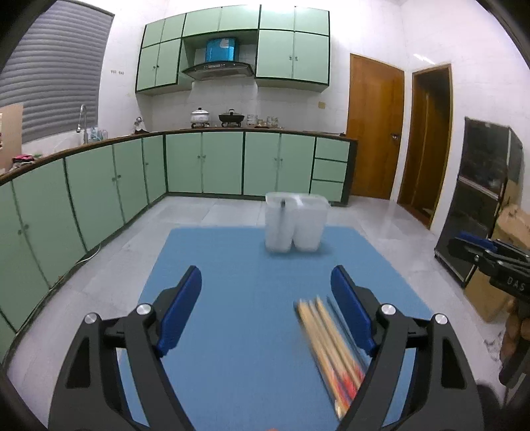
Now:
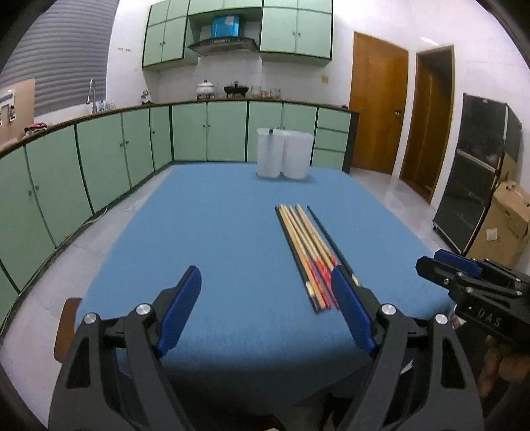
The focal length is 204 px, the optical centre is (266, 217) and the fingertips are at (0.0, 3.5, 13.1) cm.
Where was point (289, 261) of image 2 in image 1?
[310, 367]
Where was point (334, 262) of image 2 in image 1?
[358, 373]
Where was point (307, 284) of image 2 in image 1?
[335, 404]
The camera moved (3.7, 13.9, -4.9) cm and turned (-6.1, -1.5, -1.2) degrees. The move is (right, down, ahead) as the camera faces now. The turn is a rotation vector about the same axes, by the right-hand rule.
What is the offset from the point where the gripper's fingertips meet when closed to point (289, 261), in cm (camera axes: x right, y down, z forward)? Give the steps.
Match in image 1: (310, 367)
Lens distortion: too large to triangulate
Depth ≈ 27.8 cm
Right of the camera = (x - centre x) × depth / focal length = (289 - 266) × 27.8 / 204 = 3.1 cm
Down from the camera = (y - centre y) × depth / focal length = (261 - 217) × 27.8 / 204 = 6.0 cm
Offset = (right, down, depth) - fingertips = (3.1, 6.0, 27.8) - (0.0, 3.5, 13.1) = (3.1, 2.5, 14.7) cm
Would the fingertips close on that exact spot? no
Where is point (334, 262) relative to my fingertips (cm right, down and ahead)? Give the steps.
Match in image 1: (358, 373)
Lens distortion: too large to triangulate
Depth ≈ 27.3 cm
Right of the camera ≈ 9.7 cm
Down from the camera ≈ 6.4 cm
Offset = (right, down, depth) - fingertips = (9.7, 6.4, 27.3) - (0.0, 3.5, 13.1) = (9.7, 2.9, 14.2) cm
Would the fingertips close on that exact spot? no
